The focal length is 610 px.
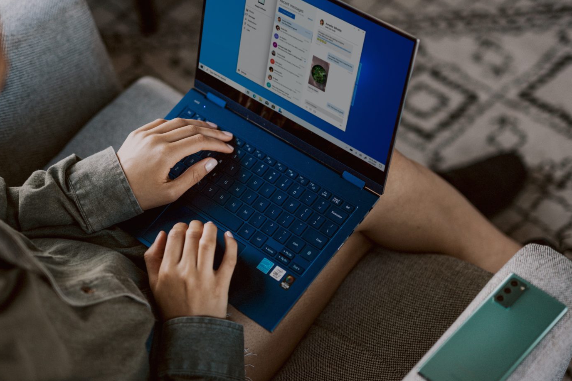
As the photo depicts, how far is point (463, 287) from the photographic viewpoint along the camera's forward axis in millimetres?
923

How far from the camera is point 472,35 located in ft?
5.54

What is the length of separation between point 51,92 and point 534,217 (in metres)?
1.06

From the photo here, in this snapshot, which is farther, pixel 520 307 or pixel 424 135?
pixel 424 135

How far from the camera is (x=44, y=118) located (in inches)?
42.9

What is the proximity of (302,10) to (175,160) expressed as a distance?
28cm

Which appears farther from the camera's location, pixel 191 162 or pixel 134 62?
pixel 134 62

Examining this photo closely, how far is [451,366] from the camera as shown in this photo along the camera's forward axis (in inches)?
26.8

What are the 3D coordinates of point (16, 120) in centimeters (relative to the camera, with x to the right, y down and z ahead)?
(-46, -12, 105)

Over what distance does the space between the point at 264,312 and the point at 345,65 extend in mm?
348

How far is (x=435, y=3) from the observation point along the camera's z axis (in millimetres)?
1776

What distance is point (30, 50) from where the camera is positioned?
1028mm

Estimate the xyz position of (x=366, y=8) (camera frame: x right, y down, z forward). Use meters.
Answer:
(0.24, -0.54, 1.78)

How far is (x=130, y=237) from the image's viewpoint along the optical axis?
0.92 meters

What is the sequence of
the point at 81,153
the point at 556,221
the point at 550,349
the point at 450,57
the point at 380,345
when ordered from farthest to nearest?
the point at 450,57, the point at 556,221, the point at 81,153, the point at 380,345, the point at 550,349

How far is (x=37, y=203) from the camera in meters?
0.85

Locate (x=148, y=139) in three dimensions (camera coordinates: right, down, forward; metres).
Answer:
(-0.20, -0.08, 0.89)

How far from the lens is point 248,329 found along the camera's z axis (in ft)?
2.84

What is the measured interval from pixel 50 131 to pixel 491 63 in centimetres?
114

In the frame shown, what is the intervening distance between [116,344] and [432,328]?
1.46ft

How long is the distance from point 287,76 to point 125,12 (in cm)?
117

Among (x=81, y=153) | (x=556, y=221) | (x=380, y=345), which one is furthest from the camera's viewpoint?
(x=556, y=221)

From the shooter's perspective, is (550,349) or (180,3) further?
(180,3)
